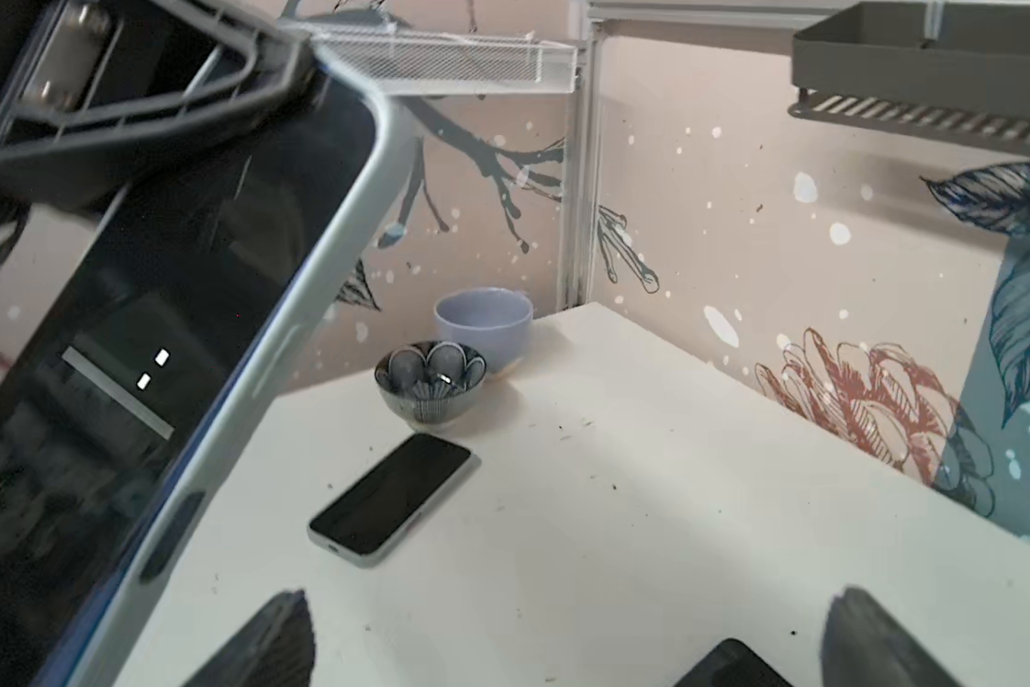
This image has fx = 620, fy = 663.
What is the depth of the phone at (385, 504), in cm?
54.0
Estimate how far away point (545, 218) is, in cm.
94.9
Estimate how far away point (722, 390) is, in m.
0.756
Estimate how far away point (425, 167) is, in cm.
80.2
